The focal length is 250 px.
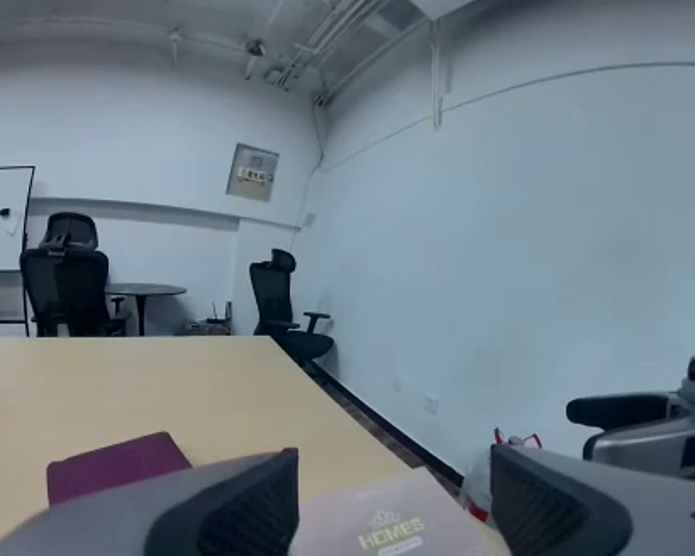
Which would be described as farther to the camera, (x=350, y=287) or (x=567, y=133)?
(x=350, y=287)

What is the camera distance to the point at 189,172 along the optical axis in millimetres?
2353

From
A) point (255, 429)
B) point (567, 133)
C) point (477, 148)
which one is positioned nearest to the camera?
point (255, 429)

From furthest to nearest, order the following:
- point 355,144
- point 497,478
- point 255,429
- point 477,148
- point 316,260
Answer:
point 316,260
point 355,144
point 477,148
point 255,429
point 497,478

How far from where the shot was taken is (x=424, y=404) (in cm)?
127.4

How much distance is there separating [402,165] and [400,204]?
293mm

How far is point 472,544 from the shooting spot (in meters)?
0.13

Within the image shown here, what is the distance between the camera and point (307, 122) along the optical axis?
287.2 centimetres

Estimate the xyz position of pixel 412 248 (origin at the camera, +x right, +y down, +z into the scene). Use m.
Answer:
(0.388, -0.186, 1.515)

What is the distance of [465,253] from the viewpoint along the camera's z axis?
1193mm

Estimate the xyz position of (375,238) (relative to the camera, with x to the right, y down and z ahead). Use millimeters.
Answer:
(197, -291, 1857)

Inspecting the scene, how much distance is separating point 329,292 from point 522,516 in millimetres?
2328

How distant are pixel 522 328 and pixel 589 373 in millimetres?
325

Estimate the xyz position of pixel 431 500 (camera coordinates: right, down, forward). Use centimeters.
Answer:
(8.0, 23.2, 19.4)

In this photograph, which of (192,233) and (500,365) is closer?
(500,365)

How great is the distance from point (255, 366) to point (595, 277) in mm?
1162

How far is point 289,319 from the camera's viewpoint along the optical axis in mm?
2220

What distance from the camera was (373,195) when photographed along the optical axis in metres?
1.94

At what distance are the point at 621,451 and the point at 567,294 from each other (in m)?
0.97

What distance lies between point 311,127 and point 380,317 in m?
2.45

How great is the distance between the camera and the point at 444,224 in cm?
132.9

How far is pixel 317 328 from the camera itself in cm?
250.6
